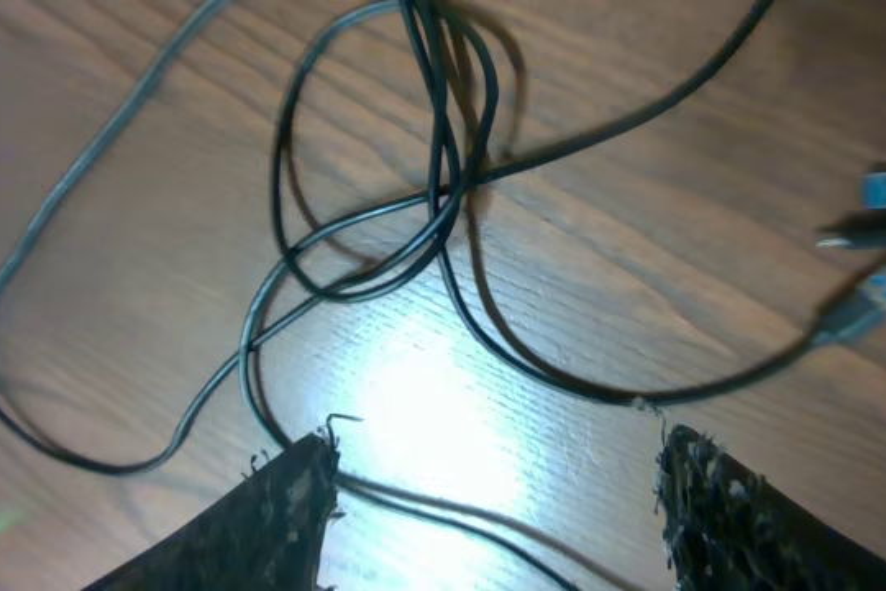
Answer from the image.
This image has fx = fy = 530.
(1) State the distance between the gripper fingertips and the small plug located at (x=860, y=309). Use inches. Tell me briefly.
Solution: The small plug located at (x=860, y=309) is located 6.8 in from the end effector's fingertips.
